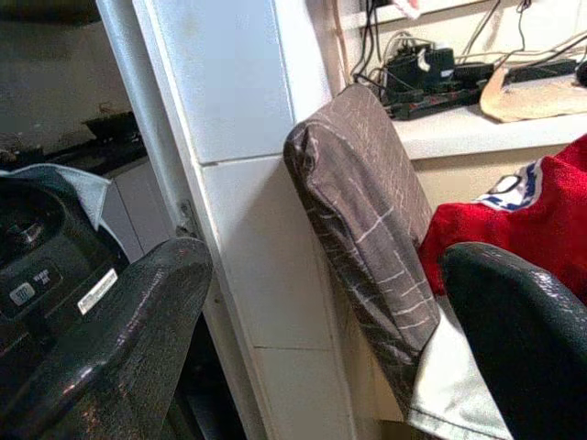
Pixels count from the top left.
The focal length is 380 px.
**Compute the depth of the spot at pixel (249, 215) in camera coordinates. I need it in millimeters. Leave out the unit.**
455

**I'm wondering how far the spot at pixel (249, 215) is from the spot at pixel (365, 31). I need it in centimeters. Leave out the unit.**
76.7

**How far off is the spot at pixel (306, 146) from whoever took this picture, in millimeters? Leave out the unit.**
280

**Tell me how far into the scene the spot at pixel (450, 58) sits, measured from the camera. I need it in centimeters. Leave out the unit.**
86.8

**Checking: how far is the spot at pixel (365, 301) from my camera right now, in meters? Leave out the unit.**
0.322

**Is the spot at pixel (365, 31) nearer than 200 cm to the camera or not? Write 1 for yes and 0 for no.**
1

